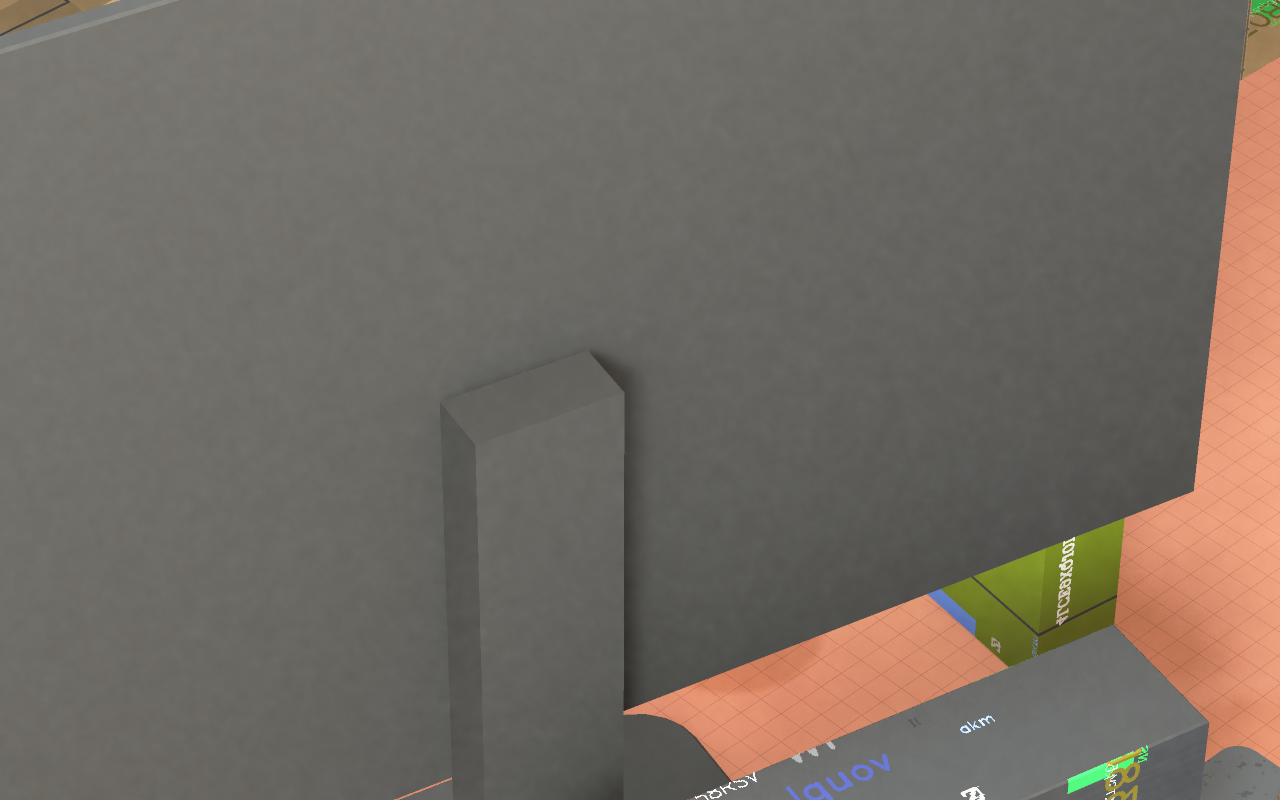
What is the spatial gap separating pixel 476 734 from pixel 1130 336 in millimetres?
286

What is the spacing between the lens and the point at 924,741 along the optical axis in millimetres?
1481

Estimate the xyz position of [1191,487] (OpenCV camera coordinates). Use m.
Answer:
(0.209, 0.033, 1.659)

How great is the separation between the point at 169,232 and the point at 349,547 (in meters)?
0.161

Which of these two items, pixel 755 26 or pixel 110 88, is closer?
pixel 110 88

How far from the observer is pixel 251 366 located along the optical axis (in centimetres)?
138.0

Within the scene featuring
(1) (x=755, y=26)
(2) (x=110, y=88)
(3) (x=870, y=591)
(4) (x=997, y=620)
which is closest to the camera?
(2) (x=110, y=88)

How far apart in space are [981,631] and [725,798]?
31.0cm

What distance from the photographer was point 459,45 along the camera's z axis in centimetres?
134.7

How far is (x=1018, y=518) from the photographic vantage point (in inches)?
63.66

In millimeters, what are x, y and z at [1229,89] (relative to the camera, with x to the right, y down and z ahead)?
(207, -109, 1539)

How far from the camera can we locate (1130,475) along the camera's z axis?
1.636 meters

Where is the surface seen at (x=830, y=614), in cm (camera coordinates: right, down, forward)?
(6.9, 7.8, 159.4)

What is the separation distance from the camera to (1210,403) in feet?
6.127

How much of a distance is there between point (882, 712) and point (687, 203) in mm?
350

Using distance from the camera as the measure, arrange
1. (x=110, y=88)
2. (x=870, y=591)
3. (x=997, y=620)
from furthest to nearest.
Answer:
(x=997, y=620)
(x=870, y=591)
(x=110, y=88)

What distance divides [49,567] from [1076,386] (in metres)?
0.405

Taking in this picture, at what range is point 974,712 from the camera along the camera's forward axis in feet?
4.895

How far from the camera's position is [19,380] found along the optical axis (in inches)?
52.56

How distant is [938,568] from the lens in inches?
63.39

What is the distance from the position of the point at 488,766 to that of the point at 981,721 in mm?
170
